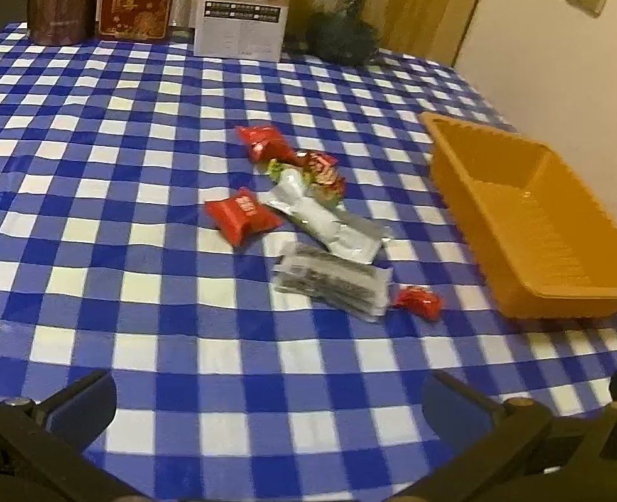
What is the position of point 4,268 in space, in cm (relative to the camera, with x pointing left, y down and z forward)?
(22.2, 1.2, 29.3)

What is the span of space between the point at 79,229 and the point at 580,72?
0.691 m

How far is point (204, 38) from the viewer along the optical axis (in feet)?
2.064

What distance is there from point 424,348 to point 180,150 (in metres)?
0.301

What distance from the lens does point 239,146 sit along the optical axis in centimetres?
48.6

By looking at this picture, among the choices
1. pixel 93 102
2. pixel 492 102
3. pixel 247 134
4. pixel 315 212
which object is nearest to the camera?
pixel 315 212

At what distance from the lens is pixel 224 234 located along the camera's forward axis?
1.249 feet

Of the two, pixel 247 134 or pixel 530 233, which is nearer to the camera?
pixel 247 134

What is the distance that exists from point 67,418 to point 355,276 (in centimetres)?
27.3

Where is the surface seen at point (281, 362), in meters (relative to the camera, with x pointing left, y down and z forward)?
(0.018, 0.073, 0.304)

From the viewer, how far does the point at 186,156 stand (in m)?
0.451

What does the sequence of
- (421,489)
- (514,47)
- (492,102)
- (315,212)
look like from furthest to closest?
(492,102) > (514,47) > (315,212) > (421,489)

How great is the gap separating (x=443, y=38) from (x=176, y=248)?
75.4 cm

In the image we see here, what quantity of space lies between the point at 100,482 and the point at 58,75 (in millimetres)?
601

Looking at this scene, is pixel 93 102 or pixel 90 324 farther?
pixel 93 102

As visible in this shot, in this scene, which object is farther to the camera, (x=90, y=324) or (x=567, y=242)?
(x=567, y=242)

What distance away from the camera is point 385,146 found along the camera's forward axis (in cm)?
56.0

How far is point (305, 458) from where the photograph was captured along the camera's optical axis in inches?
10.12

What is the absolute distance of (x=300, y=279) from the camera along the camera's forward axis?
0.344 m

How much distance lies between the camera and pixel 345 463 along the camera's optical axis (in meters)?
0.260

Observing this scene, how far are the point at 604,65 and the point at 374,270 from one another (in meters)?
0.506

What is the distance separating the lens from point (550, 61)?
25.46 inches

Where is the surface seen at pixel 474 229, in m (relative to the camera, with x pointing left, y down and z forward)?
(-0.156, -0.020, 0.422)
